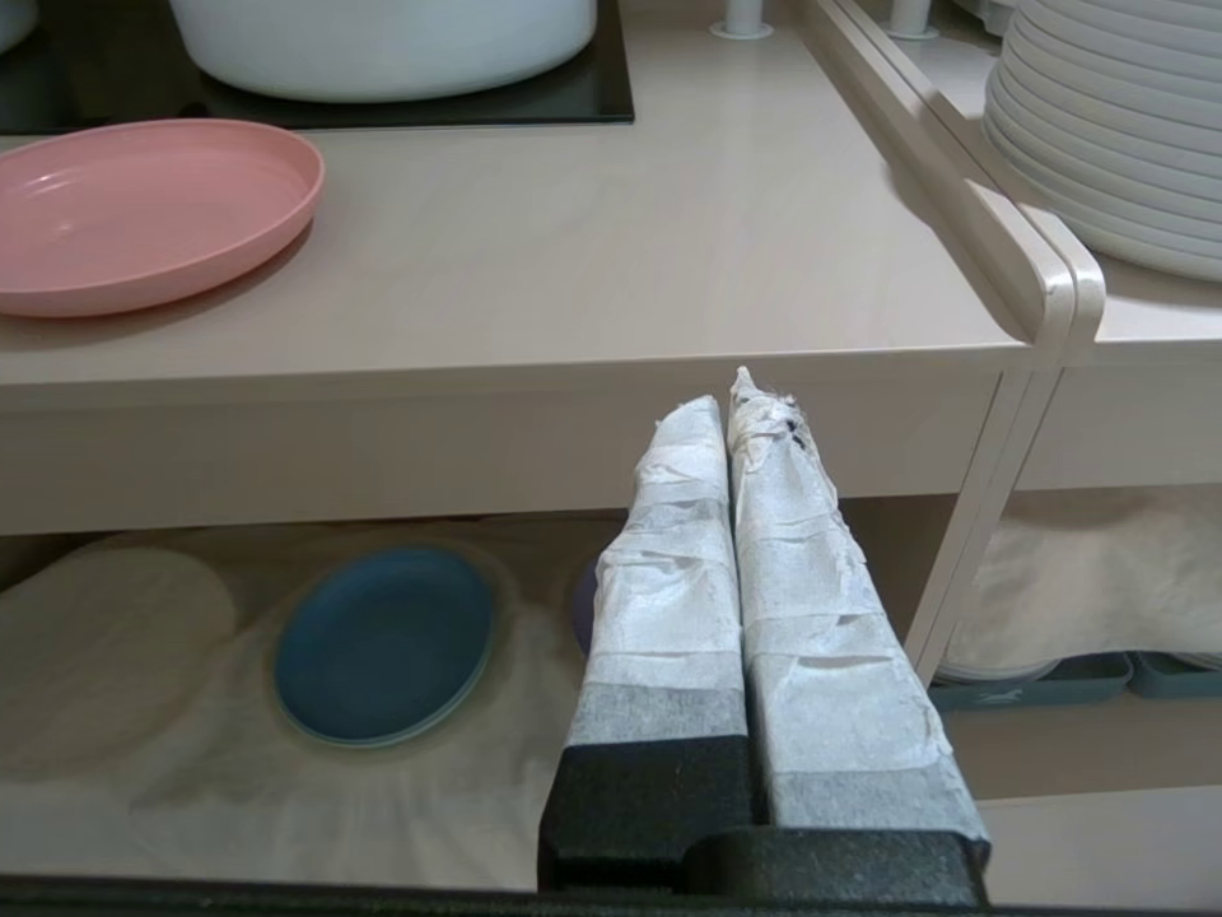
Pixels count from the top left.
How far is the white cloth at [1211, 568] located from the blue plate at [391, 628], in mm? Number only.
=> 699
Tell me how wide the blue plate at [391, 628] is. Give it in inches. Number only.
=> 7.6
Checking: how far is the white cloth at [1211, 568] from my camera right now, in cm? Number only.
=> 65.8
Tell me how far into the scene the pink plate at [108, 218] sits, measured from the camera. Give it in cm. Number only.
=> 43.9
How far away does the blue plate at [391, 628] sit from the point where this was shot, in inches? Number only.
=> 29.5
